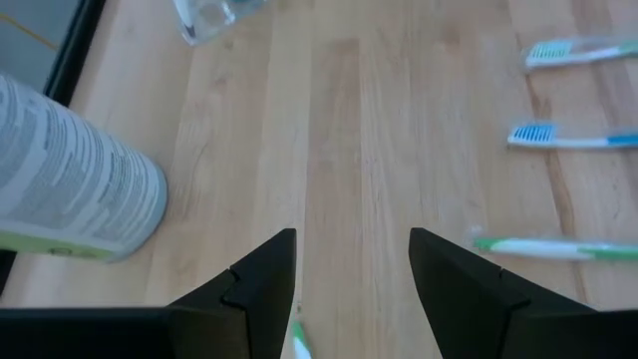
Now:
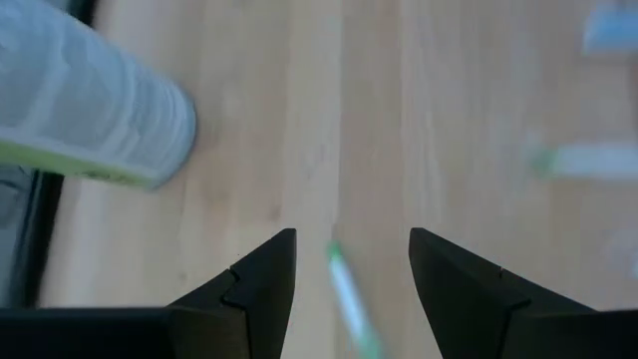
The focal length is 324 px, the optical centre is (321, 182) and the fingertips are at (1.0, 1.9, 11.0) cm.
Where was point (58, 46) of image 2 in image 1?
[38, 133]
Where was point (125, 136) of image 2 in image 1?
[94, 213]
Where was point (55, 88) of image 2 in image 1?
[30, 173]
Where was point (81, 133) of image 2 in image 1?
[48, 213]
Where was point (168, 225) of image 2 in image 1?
[130, 300]
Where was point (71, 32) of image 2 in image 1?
[53, 117]
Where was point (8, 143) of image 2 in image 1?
out of view
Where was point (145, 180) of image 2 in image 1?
[108, 255]
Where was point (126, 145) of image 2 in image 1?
[94, 221]
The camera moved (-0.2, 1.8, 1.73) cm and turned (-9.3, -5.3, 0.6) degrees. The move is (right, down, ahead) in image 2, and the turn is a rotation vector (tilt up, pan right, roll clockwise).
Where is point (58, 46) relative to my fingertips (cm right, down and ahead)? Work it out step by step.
Match in image 1: (38, 133)
Lens distortion: small
Without the rotation = (38, 133) rotated by (9.3, 5.3, -0.6) degrees = (77, 86)
Disparity in y = 86 - 46 = 40 px
Pixels from centre = 86 - 182 = -96 px
Depth = (focal length * move down - pixels from centre * move ahead) / disparity = (324 * 1.8 - (-96) * 1.73) / 40 = (583.2 - (-166.08)) / 40 = 749.28 / 40 = 18.7 cm
Right of the camera ~ -15.4 cm
Down from the camera ~ -8.0 cm
Offset = (right, down, depth) - fingertips = (-15.4, -8.0, 18.7) - (1.0, 1.9, 11.0) = (-16.4, -9.9, 7.7) cm
Would the fingertips close on that exact spot? no
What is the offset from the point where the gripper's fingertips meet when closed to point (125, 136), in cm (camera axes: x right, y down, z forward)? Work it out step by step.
Match in image 1: (94, 213)
Lens distortion: small
Without the rotation = (94, 213) rotated by (9.3, 5.3, -0.6) degrees = (137, 162)
Disparity in y = 162 - 136 = 26 px
Pixels from centre = 162 - 182 = -20 px
Depth = (focal length * move down - pixels from centre * move ahead) / disparity = (324 * 1.8 - (-20) * 1.73) / 26 = (583.2 - (-34.6)) / 26 = 617.8 / 26 = 23.8 cm
Right of the camera ~ -14.6 cm
Down from the camera ~ -3.5 cm
Offset = (right, down, depth) - fingertips = (-14.6, -3.5, 23.8) - (1.0, 1.9, 11.0) = (-15.6, -5.4, 12.8) cm
Would the fingertips close on that exact spot? no
